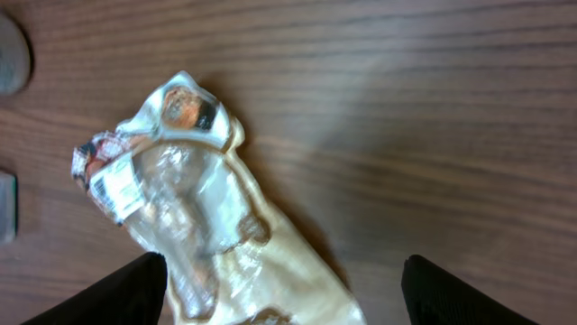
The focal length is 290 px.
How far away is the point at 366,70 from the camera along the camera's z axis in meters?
0.173

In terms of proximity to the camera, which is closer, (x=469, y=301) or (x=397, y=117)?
(x=469, y=301)

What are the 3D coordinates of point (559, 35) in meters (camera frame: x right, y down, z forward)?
(0.136, -0.062, 0.145)

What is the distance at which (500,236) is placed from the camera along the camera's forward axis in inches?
6.78

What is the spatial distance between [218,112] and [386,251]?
142mm

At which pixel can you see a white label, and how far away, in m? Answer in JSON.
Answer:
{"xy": [113, 184], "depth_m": 0.201}

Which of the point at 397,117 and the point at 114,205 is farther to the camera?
the point at 114,205

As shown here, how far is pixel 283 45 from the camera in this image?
0.602 ft

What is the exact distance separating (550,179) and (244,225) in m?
0.178

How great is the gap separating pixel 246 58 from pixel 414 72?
0.104 meters

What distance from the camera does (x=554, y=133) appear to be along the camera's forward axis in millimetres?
154

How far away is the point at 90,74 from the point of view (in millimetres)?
230

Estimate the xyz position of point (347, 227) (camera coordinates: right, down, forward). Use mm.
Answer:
(42, 45, 198)

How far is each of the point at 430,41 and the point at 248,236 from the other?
0.522 feet

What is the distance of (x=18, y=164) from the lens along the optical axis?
277 millimetres

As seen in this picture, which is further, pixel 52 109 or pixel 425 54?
pixel 52 109

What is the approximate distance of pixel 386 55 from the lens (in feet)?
0.552

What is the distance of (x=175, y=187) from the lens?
191 mm
